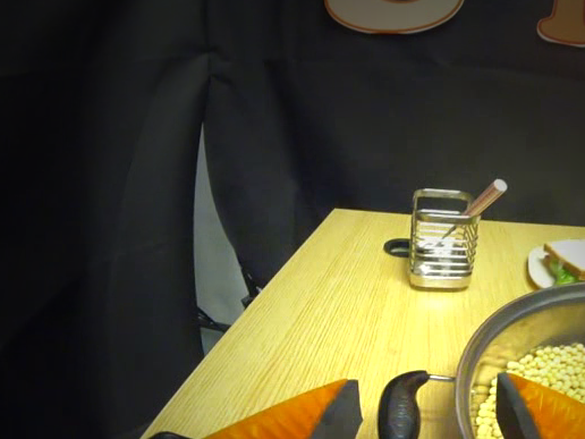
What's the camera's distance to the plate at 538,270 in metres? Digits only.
0.358
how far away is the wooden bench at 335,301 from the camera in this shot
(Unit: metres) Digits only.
0.359
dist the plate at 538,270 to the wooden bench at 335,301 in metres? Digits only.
0.250
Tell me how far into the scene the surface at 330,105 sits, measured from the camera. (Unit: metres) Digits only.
0.641
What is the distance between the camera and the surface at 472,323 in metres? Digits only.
0.299
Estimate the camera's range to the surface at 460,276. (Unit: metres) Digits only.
0.352
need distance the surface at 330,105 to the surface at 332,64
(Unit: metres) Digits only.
0.087
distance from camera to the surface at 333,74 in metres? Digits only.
0.615
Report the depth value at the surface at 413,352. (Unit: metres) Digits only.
0.274
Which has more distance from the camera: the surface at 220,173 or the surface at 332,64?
surface at 220,173
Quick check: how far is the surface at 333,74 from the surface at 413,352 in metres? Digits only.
0.547
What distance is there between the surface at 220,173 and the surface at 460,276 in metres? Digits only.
0.517
